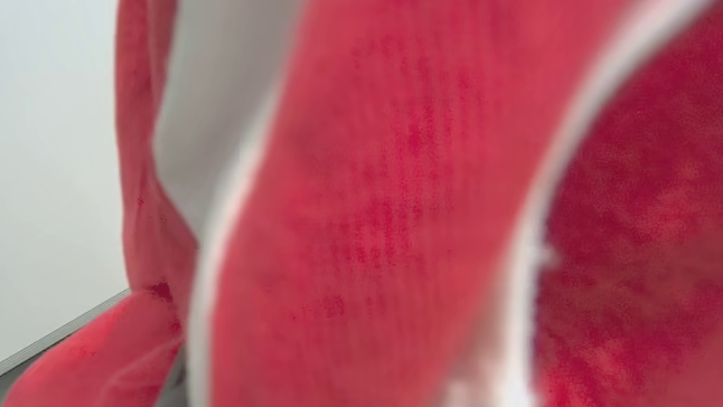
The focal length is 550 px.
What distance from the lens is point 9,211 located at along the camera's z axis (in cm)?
47.1

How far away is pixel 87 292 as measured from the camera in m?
0.589

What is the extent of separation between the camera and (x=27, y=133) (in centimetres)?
45.8

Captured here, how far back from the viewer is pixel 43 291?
21.08 inches

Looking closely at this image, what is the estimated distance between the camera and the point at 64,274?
552 mm

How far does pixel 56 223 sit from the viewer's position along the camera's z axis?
520mm

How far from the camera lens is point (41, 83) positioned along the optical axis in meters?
0.455

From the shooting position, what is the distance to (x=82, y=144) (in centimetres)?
51.4

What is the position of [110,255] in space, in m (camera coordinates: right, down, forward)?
(-0.290, 0.059, 0.599)

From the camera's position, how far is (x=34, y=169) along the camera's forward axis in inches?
18.79
